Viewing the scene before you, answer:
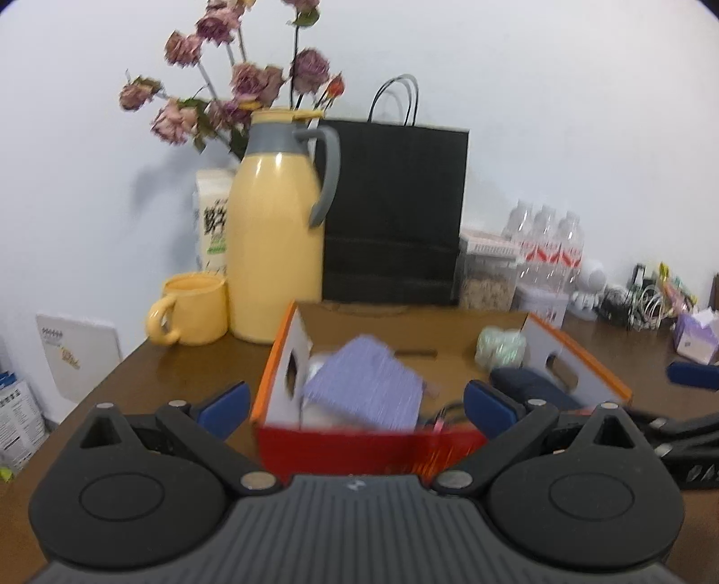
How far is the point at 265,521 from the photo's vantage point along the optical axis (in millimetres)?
46

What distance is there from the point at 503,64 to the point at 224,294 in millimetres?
702

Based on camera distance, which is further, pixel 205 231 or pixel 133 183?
pixel 133 183

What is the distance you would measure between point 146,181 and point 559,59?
99.2 centimetres

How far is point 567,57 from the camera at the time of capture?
19.92 inches

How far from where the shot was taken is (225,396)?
0.116 meters

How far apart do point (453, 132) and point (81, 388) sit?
1.274 meters

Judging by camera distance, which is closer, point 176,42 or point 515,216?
point 176,42

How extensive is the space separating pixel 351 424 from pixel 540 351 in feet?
0.933

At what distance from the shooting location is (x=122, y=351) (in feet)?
2.536

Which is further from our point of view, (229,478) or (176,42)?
(176,42)

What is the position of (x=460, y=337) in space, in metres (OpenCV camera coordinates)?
(0.140, 0.050, 0.441)

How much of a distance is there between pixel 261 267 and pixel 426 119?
1.441 ft

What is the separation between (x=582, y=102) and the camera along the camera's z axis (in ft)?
1.781

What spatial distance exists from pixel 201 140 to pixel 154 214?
308 millimetres

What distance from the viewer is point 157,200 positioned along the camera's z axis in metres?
0.642

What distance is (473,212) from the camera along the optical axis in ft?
2.118

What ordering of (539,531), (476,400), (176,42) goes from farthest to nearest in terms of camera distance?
(176,42) > (476,400) > (539,531)

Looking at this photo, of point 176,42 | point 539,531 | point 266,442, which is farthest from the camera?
point 176,42

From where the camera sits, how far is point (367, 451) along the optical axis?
0.207 meters

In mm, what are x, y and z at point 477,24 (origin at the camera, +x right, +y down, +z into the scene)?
(254, -589, 499)

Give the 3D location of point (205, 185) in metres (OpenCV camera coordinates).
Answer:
(-0.238, -0.179, 0.467)

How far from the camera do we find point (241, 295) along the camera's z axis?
0.434m
